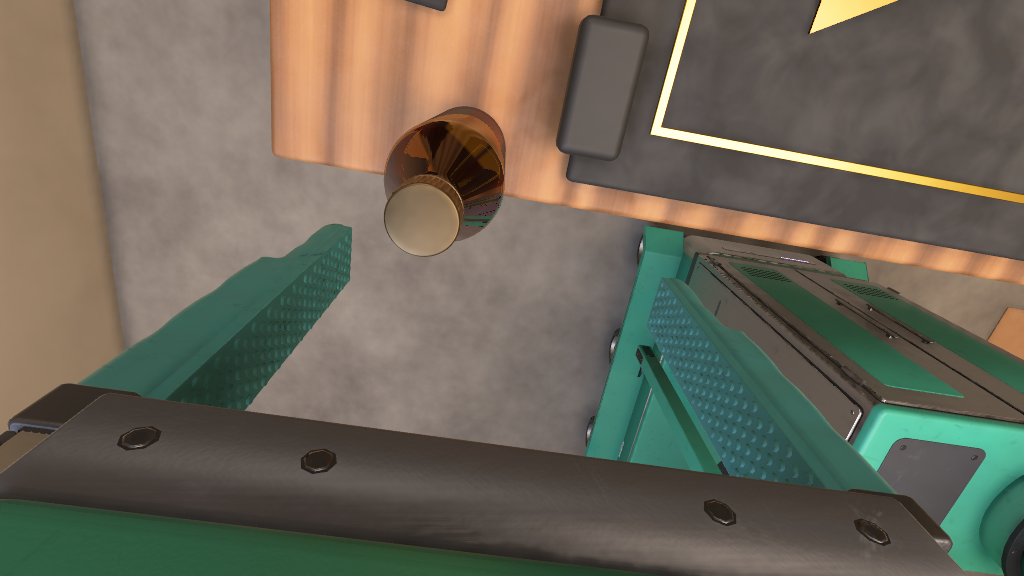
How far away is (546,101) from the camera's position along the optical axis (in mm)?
410

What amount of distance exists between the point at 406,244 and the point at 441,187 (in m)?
0.028

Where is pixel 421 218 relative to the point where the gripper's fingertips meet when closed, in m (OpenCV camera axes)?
(-0.034, -0.025, -0.006)

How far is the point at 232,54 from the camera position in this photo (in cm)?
107.0

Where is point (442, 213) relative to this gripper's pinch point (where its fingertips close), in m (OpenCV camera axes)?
(-0.026, -0.026, -0.006)

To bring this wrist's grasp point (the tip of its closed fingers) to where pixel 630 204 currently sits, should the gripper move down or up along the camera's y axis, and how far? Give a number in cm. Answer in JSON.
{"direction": "up", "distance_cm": 7.1}

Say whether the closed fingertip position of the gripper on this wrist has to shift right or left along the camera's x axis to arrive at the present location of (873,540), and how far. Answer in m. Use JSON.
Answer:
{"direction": "right", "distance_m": 0.056}

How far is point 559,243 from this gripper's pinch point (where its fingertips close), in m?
1.048

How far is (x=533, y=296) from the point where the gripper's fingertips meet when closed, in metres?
1.093

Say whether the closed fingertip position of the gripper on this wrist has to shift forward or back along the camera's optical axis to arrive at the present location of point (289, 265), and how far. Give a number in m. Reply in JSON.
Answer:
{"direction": "back", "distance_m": 0.056}

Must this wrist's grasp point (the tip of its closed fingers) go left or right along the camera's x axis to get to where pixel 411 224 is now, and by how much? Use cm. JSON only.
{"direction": "left", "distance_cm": 3.9}

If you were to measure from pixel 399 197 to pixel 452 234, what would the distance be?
0.085 ft

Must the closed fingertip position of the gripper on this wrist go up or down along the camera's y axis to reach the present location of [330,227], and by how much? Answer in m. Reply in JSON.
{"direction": "up", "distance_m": 0.019}

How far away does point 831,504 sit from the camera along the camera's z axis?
7.9 cm

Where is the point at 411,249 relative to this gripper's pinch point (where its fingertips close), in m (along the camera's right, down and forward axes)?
(-0.040, -0.012, 0.000)

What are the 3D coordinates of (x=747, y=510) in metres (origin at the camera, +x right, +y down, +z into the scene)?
(0.035, 0.034, 0.074)

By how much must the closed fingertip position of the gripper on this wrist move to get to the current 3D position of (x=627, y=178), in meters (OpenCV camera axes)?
(0.102, -0.090, 0.215)

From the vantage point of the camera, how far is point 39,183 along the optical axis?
101.6 centimetres

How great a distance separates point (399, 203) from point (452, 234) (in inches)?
0.97

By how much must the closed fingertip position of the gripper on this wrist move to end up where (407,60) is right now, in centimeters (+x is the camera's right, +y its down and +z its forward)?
(-8.2, -17.9, 18.9)
